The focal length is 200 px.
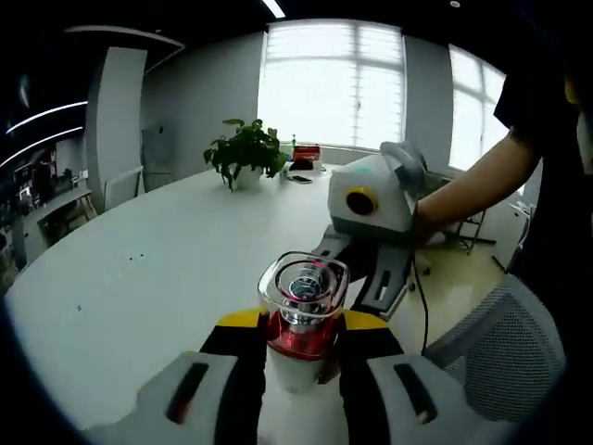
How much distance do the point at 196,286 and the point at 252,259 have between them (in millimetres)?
134

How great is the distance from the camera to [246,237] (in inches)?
19.17

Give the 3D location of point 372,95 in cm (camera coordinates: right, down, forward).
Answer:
(82.6, -146.4, 183.3)

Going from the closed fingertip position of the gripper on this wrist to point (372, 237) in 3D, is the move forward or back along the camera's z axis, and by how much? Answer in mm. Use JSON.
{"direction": "forward", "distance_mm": 43}

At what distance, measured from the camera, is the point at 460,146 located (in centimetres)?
172.2

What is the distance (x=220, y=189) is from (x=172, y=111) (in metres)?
2.673

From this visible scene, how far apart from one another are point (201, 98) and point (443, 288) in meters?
3.666

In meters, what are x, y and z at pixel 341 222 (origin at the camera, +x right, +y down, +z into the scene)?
(0.037, 0.000, 0.176)

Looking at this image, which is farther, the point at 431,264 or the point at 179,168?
the point at 179,168

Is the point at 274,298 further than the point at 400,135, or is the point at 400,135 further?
the point at 400,135

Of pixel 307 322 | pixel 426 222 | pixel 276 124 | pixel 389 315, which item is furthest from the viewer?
pixel 276 124

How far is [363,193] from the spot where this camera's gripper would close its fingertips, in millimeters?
86

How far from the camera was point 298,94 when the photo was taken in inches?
78.77

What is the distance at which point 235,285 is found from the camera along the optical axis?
330 mm

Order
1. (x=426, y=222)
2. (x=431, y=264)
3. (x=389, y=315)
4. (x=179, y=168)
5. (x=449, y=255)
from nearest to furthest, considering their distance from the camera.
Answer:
(x=389, y=315)
(x=426, y=222)
(x=431, y=264)
(x=449, y=255)
(x=179, y=168)

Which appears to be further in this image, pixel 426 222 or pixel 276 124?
pixel 276 124

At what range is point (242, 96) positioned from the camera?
2.074 m

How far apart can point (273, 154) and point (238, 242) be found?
1.650 feet

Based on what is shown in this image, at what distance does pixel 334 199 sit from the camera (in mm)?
161

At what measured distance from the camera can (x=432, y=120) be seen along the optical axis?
5.571 feet

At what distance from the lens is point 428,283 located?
1406 mm

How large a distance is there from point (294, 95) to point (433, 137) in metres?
1.748

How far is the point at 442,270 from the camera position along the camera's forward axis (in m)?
1.554

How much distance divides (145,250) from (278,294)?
490 mm

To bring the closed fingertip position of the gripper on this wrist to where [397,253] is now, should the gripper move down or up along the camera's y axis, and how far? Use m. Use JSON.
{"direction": "up", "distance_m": 0.024}

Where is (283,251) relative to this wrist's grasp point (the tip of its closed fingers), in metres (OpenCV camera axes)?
(-0.036, 0.017, 0.314)

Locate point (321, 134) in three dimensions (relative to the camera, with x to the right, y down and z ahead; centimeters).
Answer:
(24.8, -103.1, 216.3)
